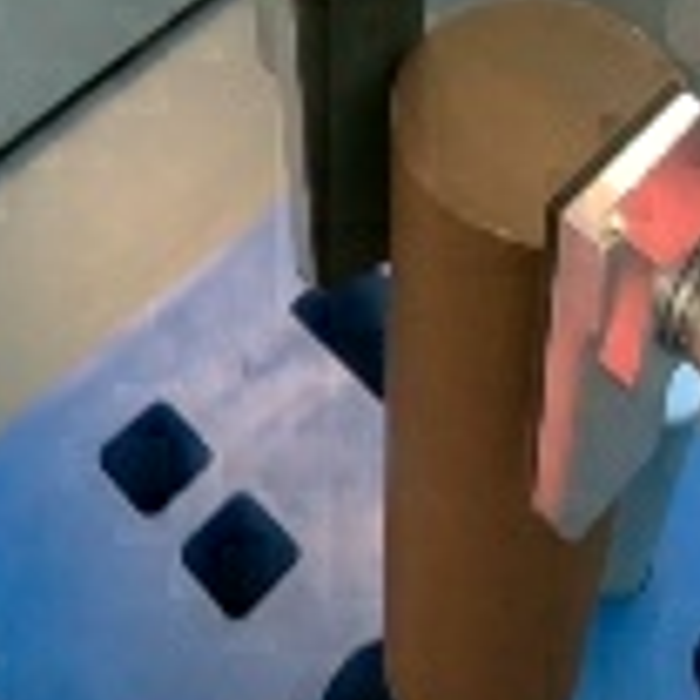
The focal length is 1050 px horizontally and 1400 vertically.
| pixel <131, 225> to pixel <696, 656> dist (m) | 0.235 |
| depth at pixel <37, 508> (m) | 0.265 |
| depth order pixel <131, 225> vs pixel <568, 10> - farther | pixel <131, 225> |
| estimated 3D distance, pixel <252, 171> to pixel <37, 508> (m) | 0.172 |
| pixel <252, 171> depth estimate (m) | 0.413 |
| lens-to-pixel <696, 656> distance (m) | 0.253 |
